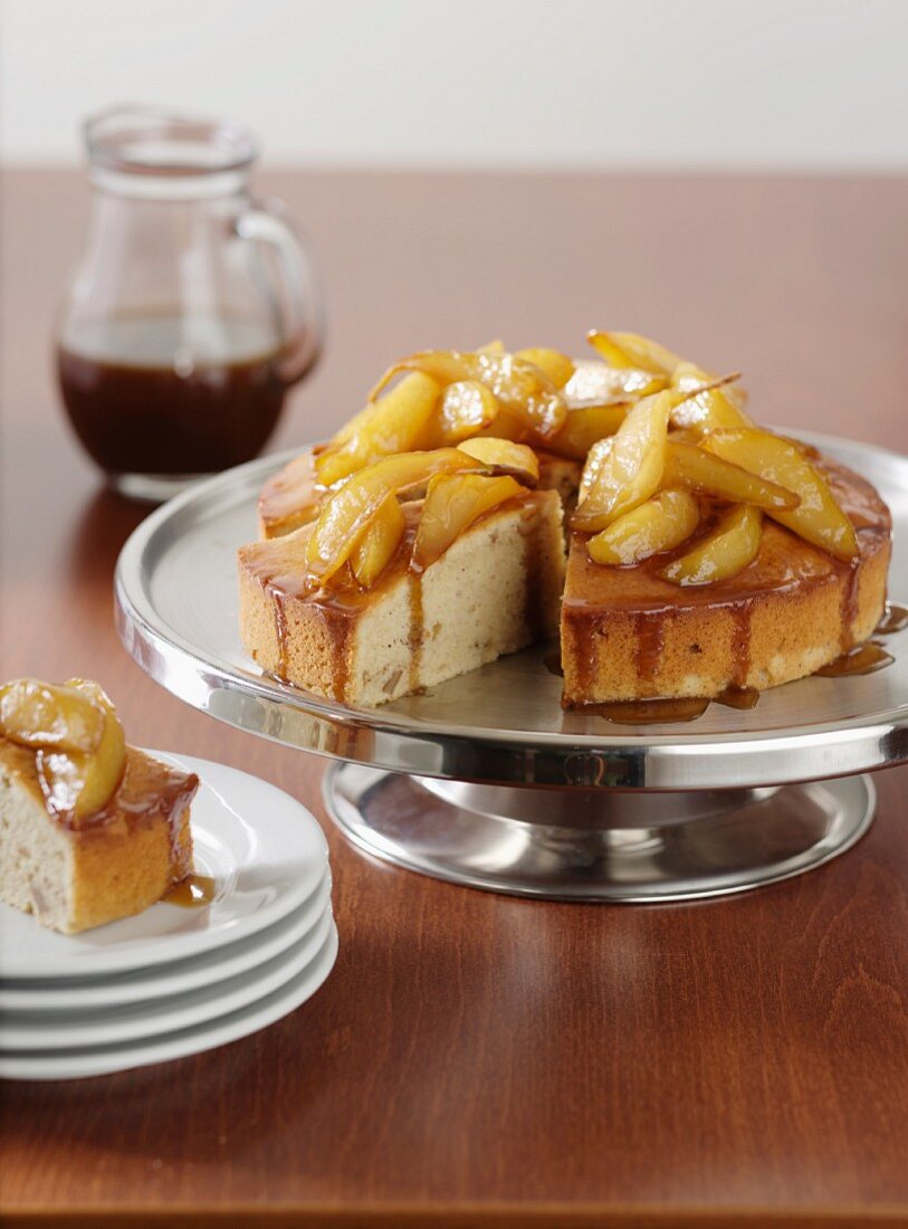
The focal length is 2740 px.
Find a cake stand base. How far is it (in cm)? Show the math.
Position in the image: (598, 834)
Edge pixels: (335, 822), (859, 837)
Size in pixels = sqrt((859 - 335)**2 + (837 - 822)**2) = 524 px
True size ~ 16.1 cm
Distance from the camera = focal length * true size / size in pixels = 2740 * 16.1 / 524 = 84.2 cm
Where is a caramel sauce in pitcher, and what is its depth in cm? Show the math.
Position in the image: (170, 391)
Edge pixels: (61, 389), (285, 393)
Size in pixels = sqrt((285 - 61)**2 + (393 - 389)**2) = 224 px
True size ~ 9.1 cm
Distance from the camera = focal length * true size / size in pixels = 2740 * 9.1 / 224 = 111.3 cm
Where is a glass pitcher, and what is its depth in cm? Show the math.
Position in the image: (181, 303)
Edge pixels: (170, 494), (184, 118)
Size in pixels = sqrt((184 - 170)**2 + (494 - 118)**2) = 376 px
True size ~ 15.3 cm
Distance from the camera = focal length * true size / size in pixels = 2740 * 15.3 / 376 = 111.5 cm
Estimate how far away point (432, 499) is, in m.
0.822
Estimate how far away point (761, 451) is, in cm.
84.5
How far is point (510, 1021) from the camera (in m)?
0.758
